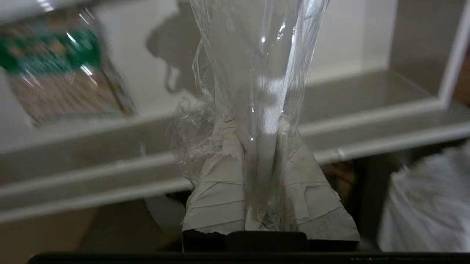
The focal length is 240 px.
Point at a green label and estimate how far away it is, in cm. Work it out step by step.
Location: (48, 53)
Endpoints: (47, 35), (51, 73)
Apparent size = √((51 − 47)² + (73 − 35)²) = 38 px
Real size ≈ 6.3 cm
Depth = focal length × real size / apparent size = 240 × 6.3 / 38 = 39.8 cm
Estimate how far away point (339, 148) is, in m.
0.36
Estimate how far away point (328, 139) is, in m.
0.37
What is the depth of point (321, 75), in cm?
47.6
